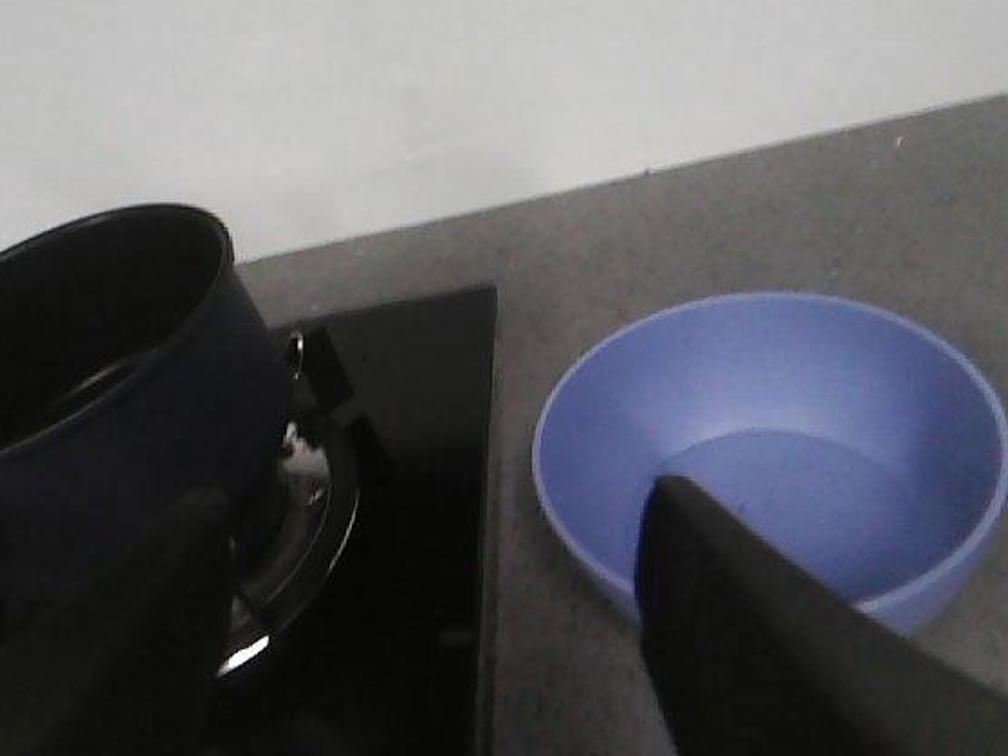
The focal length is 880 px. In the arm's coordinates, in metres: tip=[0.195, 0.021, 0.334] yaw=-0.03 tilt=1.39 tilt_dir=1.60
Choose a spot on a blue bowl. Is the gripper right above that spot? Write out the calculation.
Blue bowl: at (833, 421)
Going straight down, the gripper lands: below the picture
Offset right in the picture: about 0.105 m
Offset up in the picture: about 0.188 m
Picture right, in the arm's axes = (cos(yaw), sin(yaw)) = (cos(-0.03), sin(-0.03)) = (1.000, -0.030)
Picture up, in the arm's axes = (-sin(yaw), cos(yaw)) = (0.030, 1.000)
Move = offset right * picture right + offset up * picture up = 0.105 * (1.000, -0.030) + 0.188 * (0.030, 1.000) = (0.111, 0.185) m
Goal = tip + move = (0.195, 0.021) + (0.111, 0.185) = (0.306, 0.206) m
Length of the move = sqrt(0.111^2 + 0.185^2) = 0.216 m
Lined up (within 0.02 m)? 0.216 >= 0.02, so no
